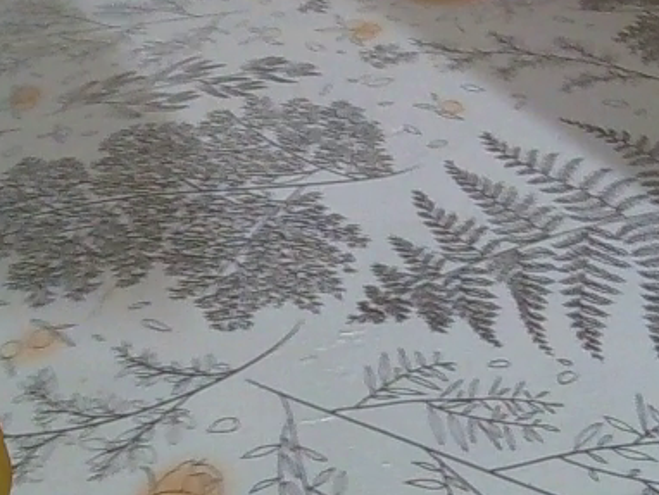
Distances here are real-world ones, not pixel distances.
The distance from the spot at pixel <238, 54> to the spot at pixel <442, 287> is one hundred forty-nine millimetres.
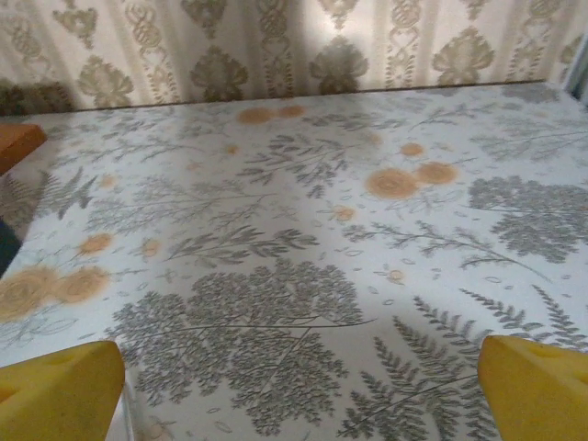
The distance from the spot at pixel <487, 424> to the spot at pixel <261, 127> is three hundred fourteen millimetres.
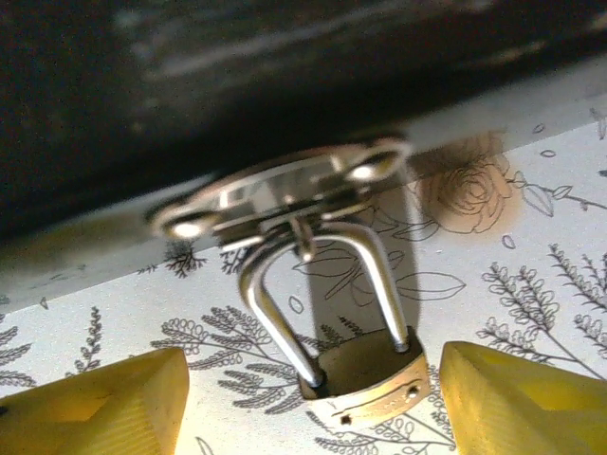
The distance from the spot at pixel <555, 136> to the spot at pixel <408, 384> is eighty-six millimetres.
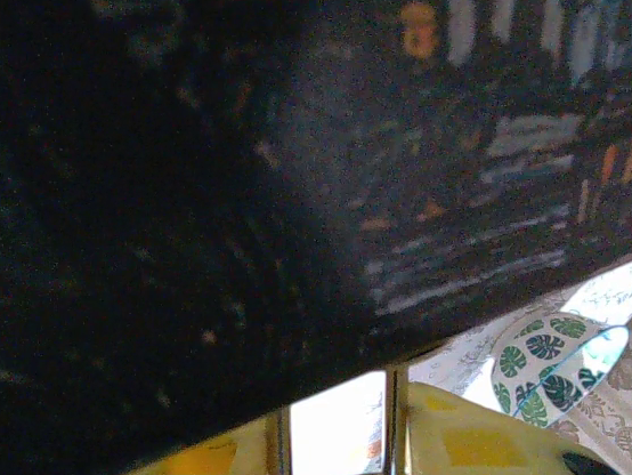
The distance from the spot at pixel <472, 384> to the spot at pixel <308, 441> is one hundred sixty-six millimetres.
